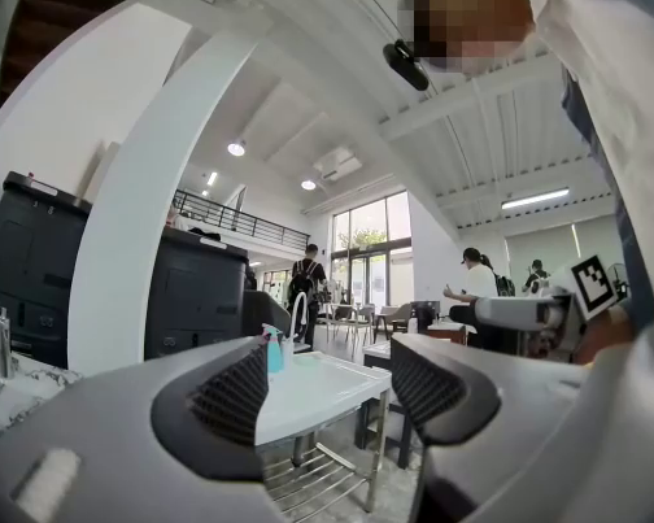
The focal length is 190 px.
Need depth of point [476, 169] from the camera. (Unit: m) 2.15 m
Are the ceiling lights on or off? They are on.
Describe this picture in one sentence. Between two gripper jaws, a white basin on a metal stand is seen in a bright, high-ceilinged room with large black containers on the left and several people in the background.
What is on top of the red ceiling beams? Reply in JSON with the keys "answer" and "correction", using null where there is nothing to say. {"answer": null, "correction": "The ceiling beams are white, not red."}
